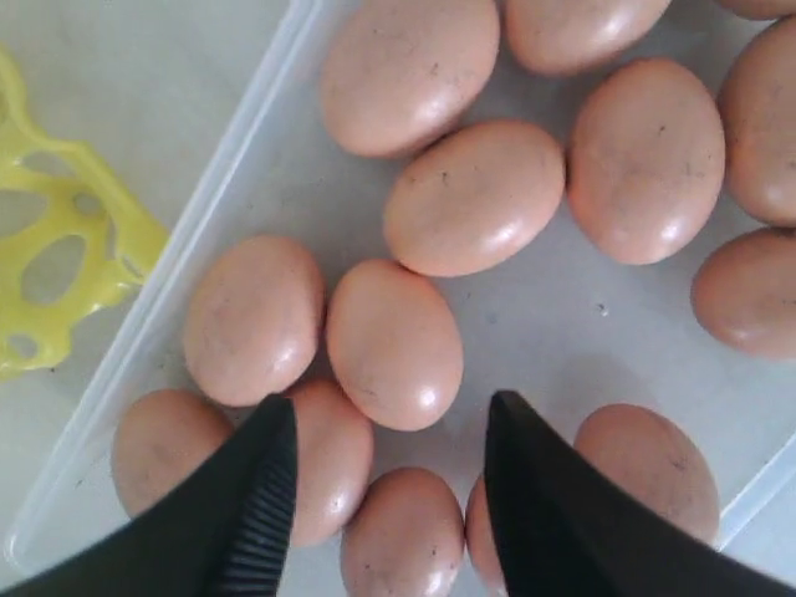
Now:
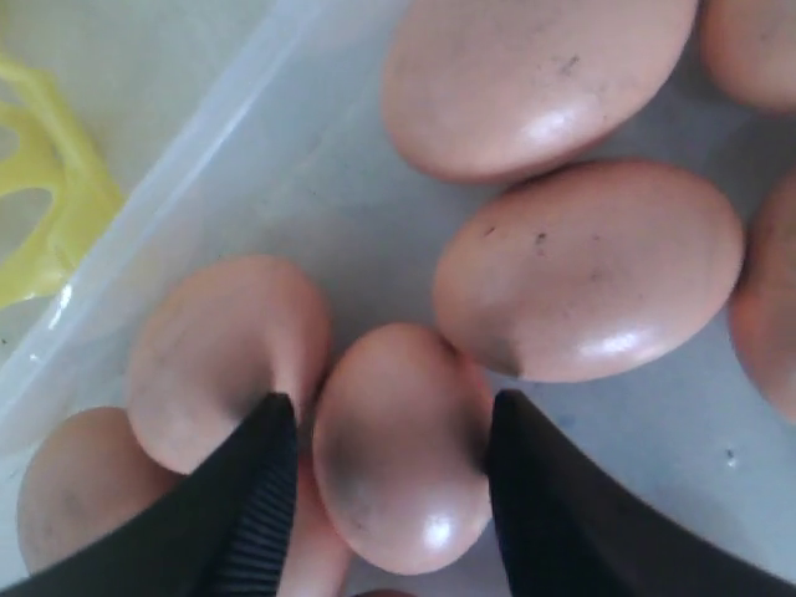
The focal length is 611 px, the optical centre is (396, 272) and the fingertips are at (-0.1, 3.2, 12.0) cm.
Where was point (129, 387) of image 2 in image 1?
[193, 349]
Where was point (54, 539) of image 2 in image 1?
[152, 480]
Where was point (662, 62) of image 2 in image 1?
[487, 57]
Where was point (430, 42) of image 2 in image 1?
[349, 74]
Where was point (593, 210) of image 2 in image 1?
[470, 154]
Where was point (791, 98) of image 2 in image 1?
[562, 65]
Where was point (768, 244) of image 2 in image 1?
[575, 153]
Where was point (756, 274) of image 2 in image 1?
[574, 174]
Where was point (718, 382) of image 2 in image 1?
[575, 253]
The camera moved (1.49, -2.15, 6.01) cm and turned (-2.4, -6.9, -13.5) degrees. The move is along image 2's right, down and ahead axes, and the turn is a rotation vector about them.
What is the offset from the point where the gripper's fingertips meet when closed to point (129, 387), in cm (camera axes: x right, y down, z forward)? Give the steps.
Same point in image 1: (193, 349)
Lens distortion: small
Corrected for the turn = (193, 349) rotated by (2.4, 6.9, 13.5) degrees = (263, 282)
Disparity in x = 263 - 129 = 134 px
Pixels from centre = 263 - 396 = -133 px
Depth = (focal length · move right - pixels from centre · move ahead) / disparity = (611 · 1.49 - (-133) · 6.01) / 134 = (910.39 - (-799.33)) / 134 = 1709.72 / 134 = 12.8 cm
Right of the camera = (x - centre x) · depth / focal length = (129 - 396) · 12.8 / 611 = -5.6 cm
Down from the camera = (y - centre y) · depth / focal length = (387 - 272) · 12.8 / 611 = 2.4 cm
From the fingertips = (right, down, depth) - fingertips = (-5.6, 2.4, 12.8) - (-0.1, 3.2, 12.0) = (-5.5, -0.8, 0.8) cm
Would the fingertips close on that exact spot? no
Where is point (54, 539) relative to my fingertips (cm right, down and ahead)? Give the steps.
Same point in image 1: (152, 480)
Lens distortion: small
Corrected for the turn = (152, 480) rotated by (2.4, 6.9, 13.5) degrees = (199, 393)
Disparity in y = 393 - 539 = -146 px
Pixels from centre = 393 - 272 = 121 px
Depth = (focal length · move down - pixels from centre · move ahead) / disparity = (611 · (-2.15) - 121 · 6.01) / (-146) = (-1313.65 - 727.21) / (-146) = -2040.86 / (-146) = 14.0 cm
Right of the camera ≈ -7.7 cm
Down from the camera ≈ 6.0 cm
From the fingertips = (right, down, depth) - fingertips = (-7.7, 6.0, 14.0) - (-0.1, 3.2, 12.0) = (-7.6, 2.8, 2.0) cm
Would the fingertips close on that exact spot? no
